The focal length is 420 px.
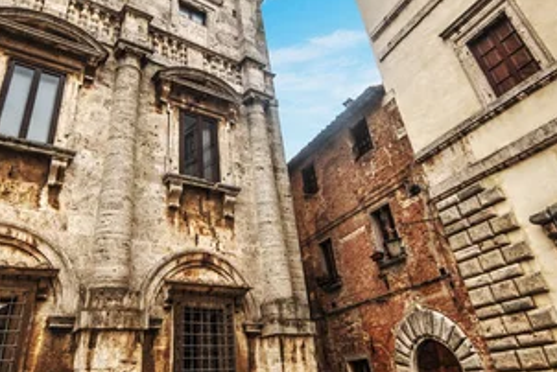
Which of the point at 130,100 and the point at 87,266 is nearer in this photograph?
the point at 87,266

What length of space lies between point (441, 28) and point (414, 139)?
109 inches

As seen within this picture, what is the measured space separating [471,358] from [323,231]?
6.46 meters

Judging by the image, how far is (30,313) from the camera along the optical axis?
5.88 meters

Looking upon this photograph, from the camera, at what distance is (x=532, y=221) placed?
7931mm

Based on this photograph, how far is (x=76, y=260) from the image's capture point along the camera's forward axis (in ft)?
21.5

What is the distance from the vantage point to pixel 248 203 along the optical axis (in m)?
9.33

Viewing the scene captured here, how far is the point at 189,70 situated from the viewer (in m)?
9.27

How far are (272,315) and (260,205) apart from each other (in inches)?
87.8

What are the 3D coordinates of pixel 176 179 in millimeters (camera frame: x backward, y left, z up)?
(-8146, 2063, 171)

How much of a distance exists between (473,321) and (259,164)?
570 centimetres

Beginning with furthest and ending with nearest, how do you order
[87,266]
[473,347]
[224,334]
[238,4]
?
[238,4], [473,347], [224,334], [87,266]

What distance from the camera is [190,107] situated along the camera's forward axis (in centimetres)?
935

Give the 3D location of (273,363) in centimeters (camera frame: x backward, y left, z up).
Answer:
(-795, 17, -304)

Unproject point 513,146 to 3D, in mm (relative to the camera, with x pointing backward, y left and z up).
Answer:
(-8292, -4232, 818)

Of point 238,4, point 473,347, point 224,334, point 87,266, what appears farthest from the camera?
point 238,4

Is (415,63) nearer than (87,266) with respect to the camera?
No

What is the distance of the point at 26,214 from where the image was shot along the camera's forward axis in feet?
20.6

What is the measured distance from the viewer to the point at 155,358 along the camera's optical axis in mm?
6899

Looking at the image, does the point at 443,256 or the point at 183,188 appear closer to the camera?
the point at 183,188

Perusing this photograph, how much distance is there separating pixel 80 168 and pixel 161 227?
1.82 metres

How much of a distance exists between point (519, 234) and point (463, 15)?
4.94 m

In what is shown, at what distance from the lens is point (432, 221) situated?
446 inches
